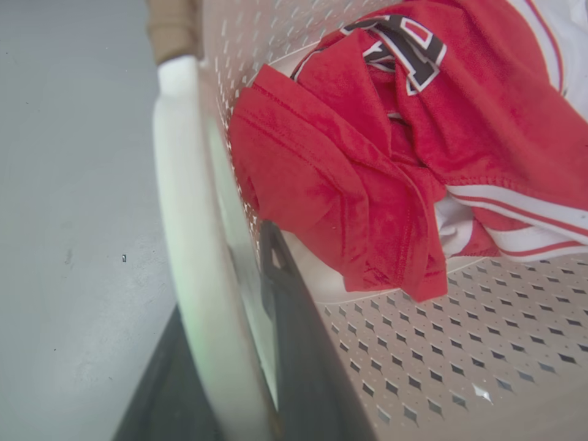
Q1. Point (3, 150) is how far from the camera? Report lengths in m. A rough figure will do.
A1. Approx. 0.34 m.

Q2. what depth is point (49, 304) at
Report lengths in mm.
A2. Approx. 347 mm.

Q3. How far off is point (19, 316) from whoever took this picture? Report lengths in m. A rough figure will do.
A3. Approx. 0.35 m.

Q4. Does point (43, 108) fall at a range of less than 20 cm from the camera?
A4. Nope.

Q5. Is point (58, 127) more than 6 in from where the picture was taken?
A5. Yep.

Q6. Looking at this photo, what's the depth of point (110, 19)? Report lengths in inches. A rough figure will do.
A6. Approx. 14 in.

